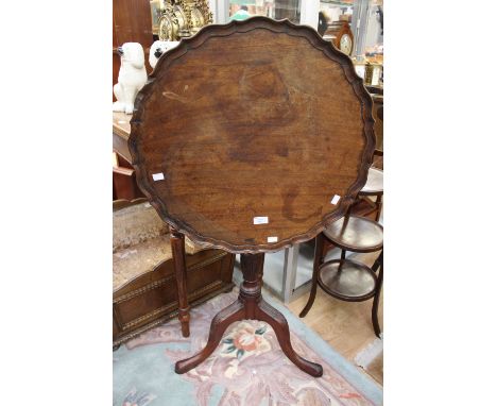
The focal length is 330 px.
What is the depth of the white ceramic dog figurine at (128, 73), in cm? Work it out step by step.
Opposite edges: (134, 41), (127, 114)
Real size ≈ 33.1 cm
Size in pixels = √((134 − 127)² + (114 − 41)²) = 73 px
Distance from the camera = focal length × real size / size in pixels = 330 × 33.1 / 73 = 149.6 cm
